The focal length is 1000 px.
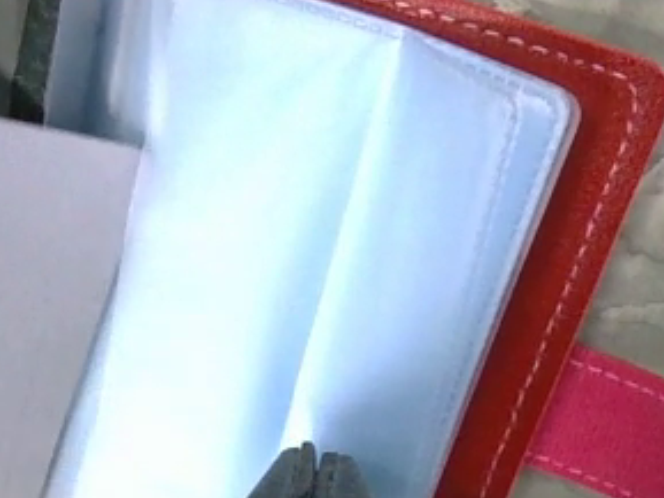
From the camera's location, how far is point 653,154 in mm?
134

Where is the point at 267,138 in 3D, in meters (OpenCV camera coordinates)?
(-0.009, -0.015, 0.141)

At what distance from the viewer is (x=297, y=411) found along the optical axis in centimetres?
15.2

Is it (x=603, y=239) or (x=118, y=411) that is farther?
(x=118, y=411)

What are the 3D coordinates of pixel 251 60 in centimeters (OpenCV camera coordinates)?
(-1.1, -2.5, 13.9)

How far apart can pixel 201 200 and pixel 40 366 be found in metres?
0.036

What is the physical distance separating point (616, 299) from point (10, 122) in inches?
3.38

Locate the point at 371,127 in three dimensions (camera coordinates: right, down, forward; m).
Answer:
(0.005, -0.016, 0.137)

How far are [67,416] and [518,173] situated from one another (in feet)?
0.265

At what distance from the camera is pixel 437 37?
0.441ft

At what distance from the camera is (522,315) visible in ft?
0.465

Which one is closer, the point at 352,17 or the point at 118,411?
the point at 352,17

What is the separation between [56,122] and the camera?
139 mm

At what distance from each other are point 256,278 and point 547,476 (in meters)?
0.055

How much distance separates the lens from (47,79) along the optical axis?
0.437ft

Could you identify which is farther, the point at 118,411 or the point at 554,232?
the point at 118,411

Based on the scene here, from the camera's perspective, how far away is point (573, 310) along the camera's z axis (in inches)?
5.54

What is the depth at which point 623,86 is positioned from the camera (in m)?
0.131

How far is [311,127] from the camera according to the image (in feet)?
0.457

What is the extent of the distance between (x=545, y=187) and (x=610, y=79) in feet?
0.052
